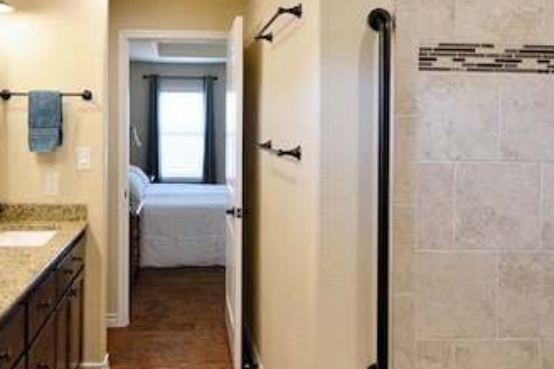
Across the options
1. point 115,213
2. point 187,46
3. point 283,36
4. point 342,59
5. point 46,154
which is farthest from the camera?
point 187,46

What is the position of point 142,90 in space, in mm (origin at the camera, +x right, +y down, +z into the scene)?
(-2084, -1449, 6549)

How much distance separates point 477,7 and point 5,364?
2.01 metres

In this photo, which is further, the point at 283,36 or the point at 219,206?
the point at 219,206

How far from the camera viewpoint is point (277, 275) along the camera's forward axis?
2339 mm

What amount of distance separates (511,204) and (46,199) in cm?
230

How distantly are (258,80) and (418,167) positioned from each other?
1.48m

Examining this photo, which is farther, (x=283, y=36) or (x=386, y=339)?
(x=283, y=36)

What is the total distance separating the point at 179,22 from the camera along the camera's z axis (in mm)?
3194

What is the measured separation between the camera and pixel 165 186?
19.3ft

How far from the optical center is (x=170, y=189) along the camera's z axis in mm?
5526

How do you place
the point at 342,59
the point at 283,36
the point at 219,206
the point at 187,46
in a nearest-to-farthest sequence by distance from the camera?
the point at 342,59, the point at 283,36, the point at 219,206, the point at 187,46

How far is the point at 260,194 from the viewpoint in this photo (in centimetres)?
286

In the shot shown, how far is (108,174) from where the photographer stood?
2888 millimetres

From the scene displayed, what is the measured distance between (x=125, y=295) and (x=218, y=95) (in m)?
4.03

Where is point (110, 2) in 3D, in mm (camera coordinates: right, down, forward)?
(-1248, -1355, 3068)

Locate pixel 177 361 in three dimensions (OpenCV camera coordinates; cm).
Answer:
(-66, 110, 298)

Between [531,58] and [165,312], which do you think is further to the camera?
[165,312]

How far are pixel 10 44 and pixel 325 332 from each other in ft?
7.43

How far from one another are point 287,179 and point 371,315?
662 mm

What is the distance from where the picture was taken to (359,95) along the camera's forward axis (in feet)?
5.24

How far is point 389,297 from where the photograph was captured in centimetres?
172

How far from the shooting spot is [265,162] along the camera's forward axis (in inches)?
104
